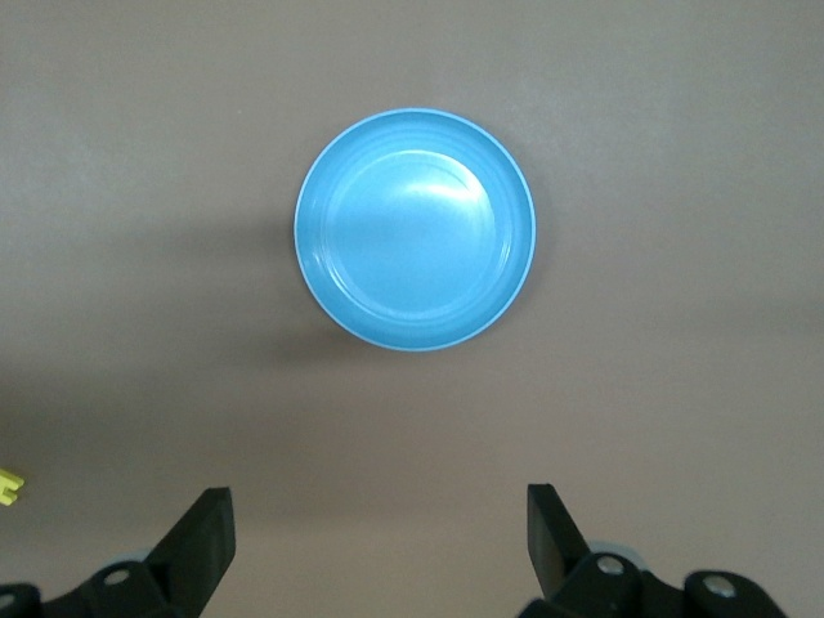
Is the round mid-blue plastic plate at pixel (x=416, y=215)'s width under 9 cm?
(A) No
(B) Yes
A
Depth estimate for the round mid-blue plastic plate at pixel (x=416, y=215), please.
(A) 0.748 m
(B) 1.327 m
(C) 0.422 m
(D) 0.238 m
C
